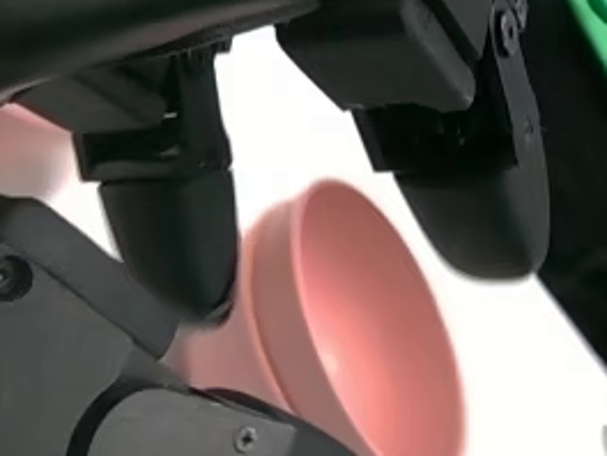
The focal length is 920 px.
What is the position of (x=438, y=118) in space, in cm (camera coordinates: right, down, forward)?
(2.1, -1.7, 13.8)

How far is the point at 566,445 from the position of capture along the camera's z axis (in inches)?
23.66

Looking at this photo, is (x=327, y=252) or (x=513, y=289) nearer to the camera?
(x=327, y=252)

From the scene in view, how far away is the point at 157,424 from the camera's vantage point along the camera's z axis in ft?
0.366

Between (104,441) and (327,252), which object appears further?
(327,252)

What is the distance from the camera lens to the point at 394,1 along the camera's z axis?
0.387 feet

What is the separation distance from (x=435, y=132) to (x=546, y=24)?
871 millimetres

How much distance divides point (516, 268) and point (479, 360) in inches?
16.51

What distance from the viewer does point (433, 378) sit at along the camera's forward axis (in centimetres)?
37.3

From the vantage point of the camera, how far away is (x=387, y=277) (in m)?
0.385

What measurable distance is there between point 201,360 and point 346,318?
0.310ft

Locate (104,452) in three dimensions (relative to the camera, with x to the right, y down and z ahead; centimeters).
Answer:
(-2.2, 2.5, 10.5)

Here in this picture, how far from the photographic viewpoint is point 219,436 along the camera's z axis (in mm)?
121

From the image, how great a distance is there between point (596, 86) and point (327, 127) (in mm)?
523

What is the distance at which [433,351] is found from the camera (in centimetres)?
37.9

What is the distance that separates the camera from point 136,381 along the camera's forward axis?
0.364 feet

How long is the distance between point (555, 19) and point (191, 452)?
912mm

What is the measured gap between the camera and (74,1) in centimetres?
6.8

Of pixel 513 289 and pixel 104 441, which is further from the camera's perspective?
pixel 513 289

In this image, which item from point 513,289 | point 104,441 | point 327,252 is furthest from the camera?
point 513,289

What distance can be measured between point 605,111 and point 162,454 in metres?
0.922

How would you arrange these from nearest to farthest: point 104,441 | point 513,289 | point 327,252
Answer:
point 104,441
point 327,252
point 513,289

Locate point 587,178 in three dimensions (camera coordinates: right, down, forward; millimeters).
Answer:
(313, -54, 979)
